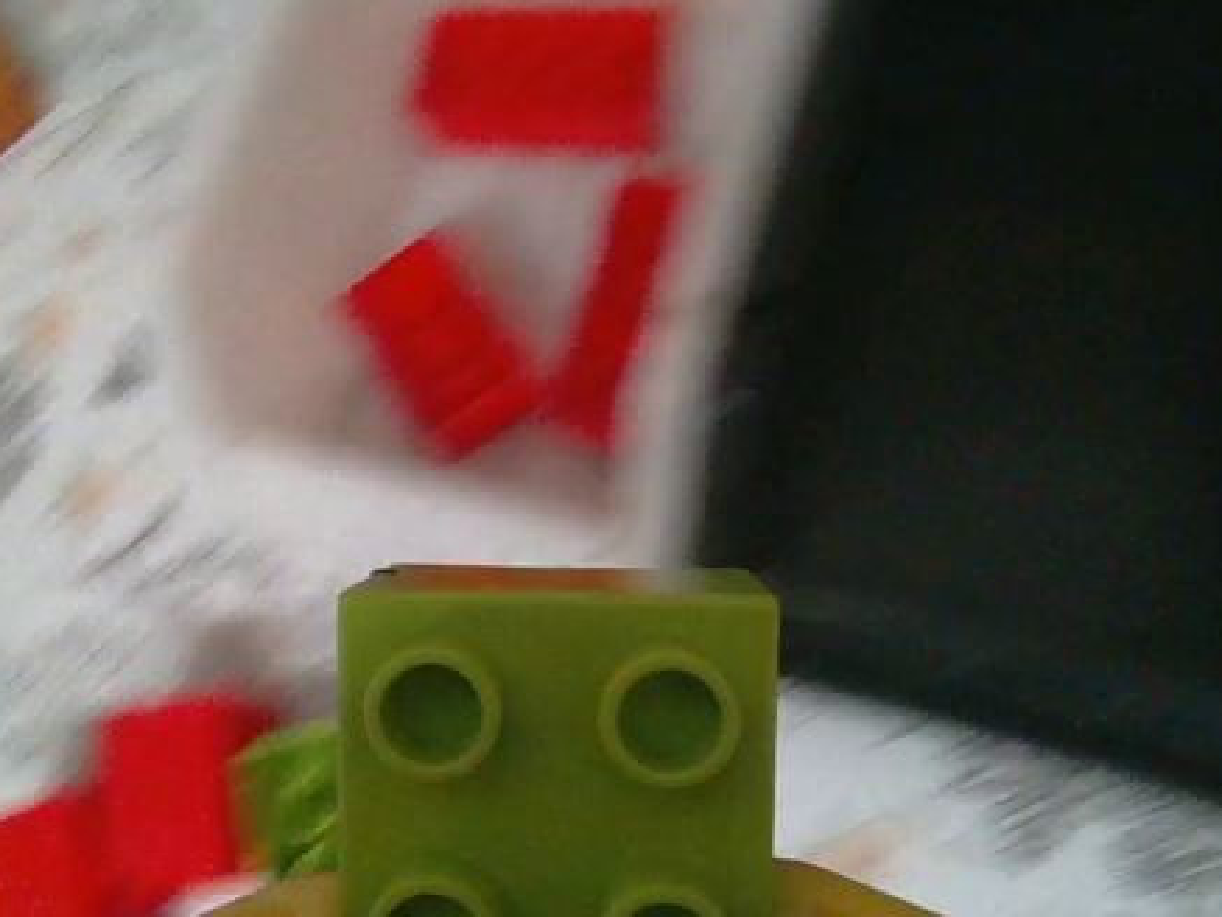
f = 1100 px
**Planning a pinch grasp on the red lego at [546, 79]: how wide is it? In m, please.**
About 0.036 m

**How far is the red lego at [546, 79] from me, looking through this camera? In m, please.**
About 0.273 m

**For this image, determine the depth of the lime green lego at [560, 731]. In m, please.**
About 0.074 m

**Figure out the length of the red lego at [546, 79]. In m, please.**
About 0.064 m

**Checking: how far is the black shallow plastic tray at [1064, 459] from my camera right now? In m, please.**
About 0.239 m

